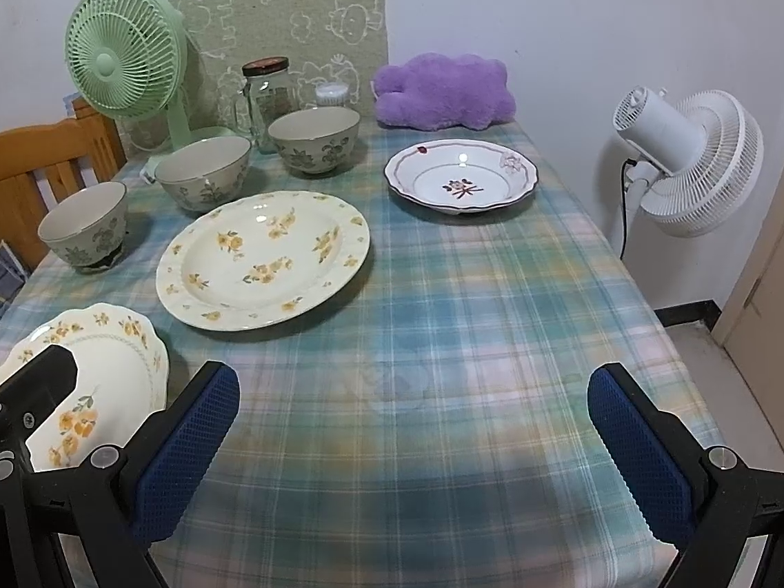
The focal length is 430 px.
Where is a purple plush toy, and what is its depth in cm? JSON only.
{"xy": [433, 92], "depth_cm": 63.9}
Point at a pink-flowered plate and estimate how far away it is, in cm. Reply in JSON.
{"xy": [444, 176], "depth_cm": 52.6}
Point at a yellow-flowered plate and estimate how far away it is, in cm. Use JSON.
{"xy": [260, 260], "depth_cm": 40.3}
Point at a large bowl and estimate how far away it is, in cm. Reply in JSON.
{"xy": [207, 182], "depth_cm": 42.8}
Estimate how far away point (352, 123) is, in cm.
55.6
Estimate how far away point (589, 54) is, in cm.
69.4
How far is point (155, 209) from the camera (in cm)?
50.8
